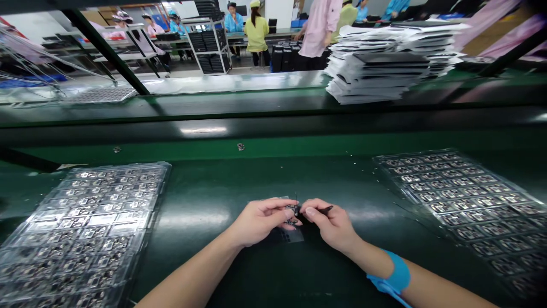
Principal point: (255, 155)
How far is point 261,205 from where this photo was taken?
0.803ft

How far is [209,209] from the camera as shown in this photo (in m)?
0.336

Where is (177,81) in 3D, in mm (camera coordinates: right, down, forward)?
(-571, -715, 993)

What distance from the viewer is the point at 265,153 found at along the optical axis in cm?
46.6

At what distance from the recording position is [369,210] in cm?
32.5

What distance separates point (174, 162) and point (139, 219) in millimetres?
218

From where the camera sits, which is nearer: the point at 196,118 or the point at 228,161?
the point at 228,161

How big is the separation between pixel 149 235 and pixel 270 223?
11.33 inches

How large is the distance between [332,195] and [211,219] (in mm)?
311

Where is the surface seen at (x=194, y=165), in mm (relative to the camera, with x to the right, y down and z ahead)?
(-199, 45, 439)

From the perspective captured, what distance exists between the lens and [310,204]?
24.7cm

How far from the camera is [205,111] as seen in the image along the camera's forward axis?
675 millimetres

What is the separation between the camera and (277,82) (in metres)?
2.656

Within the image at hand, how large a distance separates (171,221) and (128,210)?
0.375 feet

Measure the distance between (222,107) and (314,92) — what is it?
1.762 ft

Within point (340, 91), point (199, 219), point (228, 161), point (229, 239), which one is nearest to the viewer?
point (229, 239)

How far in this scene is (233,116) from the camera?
661 millimetres

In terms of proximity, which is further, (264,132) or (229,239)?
(264,132)

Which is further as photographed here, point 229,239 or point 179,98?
point 179,98

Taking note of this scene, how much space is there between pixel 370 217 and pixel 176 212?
46.1cm

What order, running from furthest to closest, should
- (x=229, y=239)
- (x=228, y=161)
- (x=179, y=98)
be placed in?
(x=179, y=98), (x=228, y=161), (x=229, y=239)

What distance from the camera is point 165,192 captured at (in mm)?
374

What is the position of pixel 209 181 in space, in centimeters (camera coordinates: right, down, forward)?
(-13.4, 10.2, 39.4)
